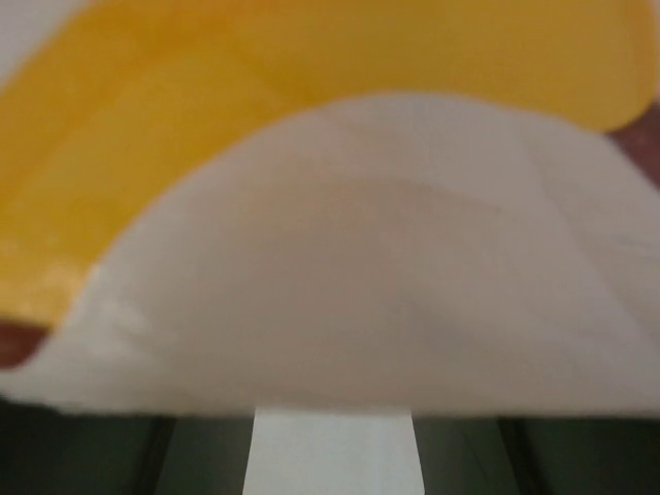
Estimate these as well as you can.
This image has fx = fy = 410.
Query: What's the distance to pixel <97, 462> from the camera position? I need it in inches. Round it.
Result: 2 in
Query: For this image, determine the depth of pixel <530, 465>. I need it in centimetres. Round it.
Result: 6 cm
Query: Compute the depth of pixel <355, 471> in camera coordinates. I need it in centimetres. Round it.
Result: 27 cm
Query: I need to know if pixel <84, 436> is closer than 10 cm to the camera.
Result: yes
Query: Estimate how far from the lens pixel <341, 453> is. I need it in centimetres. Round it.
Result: 27 cm
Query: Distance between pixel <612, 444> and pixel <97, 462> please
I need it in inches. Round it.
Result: 2 in
